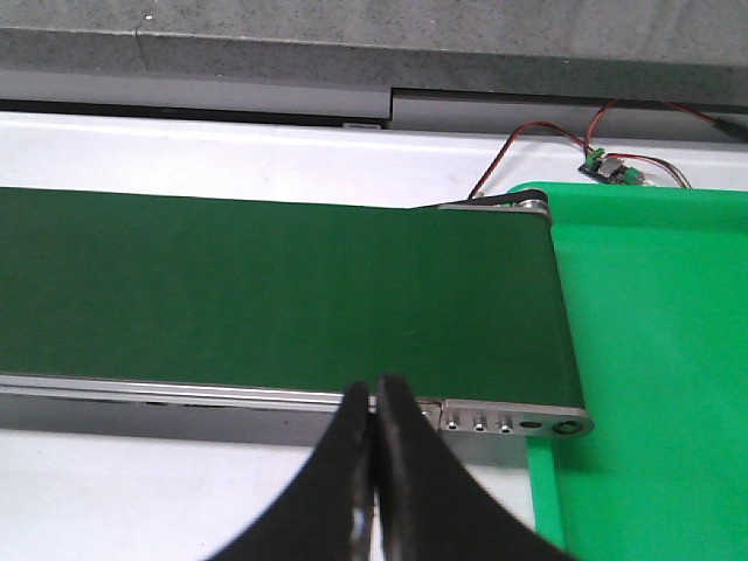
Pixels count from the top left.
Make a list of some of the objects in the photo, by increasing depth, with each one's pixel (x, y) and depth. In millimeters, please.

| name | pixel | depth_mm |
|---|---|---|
| dark green board | [462, 304] | 352 |
| dark green board | [655, 281] | 449 |

